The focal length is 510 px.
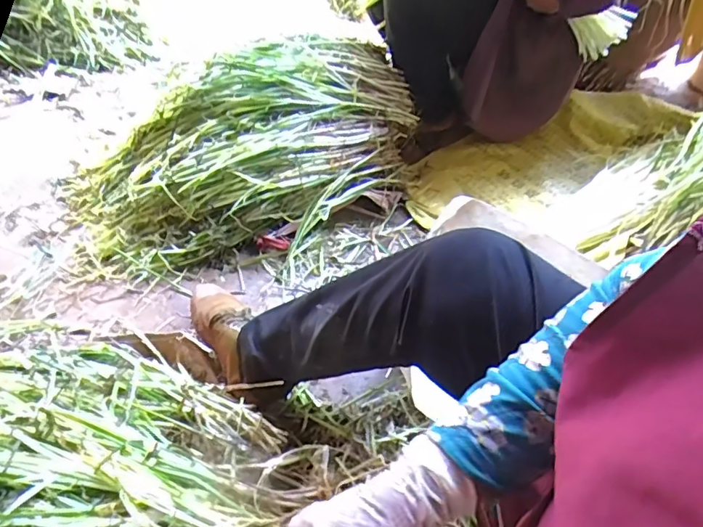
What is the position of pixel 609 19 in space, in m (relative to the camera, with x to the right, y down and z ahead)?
(0.520, -0.493, 1.026)

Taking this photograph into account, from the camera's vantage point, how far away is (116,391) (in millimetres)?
732

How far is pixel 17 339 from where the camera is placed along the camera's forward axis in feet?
2.774

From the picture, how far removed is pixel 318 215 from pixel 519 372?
2.271ft

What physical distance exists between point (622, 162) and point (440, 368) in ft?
2.936

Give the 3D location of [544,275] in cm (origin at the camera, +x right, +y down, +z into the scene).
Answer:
(19.5, 1.2, 51.5)

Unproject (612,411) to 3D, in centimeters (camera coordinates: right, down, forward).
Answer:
(12.6, 7.2, 24.6)

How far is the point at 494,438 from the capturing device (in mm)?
344

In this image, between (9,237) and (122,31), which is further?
(122,31)

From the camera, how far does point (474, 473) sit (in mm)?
338

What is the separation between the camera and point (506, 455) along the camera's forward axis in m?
0.343

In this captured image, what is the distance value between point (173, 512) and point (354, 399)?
315 mm

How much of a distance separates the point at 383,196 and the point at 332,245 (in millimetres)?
156

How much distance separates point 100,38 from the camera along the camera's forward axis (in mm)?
1442

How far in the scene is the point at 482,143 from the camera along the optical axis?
1.239m

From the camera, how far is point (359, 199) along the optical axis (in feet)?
3.459

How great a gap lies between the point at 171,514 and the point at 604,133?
4.318 feet

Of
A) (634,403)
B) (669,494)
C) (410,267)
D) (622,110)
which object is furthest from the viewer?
(622,110)

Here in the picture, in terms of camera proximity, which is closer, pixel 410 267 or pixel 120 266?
pixel 410 267

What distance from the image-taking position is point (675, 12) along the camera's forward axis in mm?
1277

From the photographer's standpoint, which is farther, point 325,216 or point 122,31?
point 122,31

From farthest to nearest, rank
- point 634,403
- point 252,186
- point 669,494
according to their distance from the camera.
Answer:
point 252,186 → point 634,403 → point 669,494

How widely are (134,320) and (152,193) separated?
244 millimetres
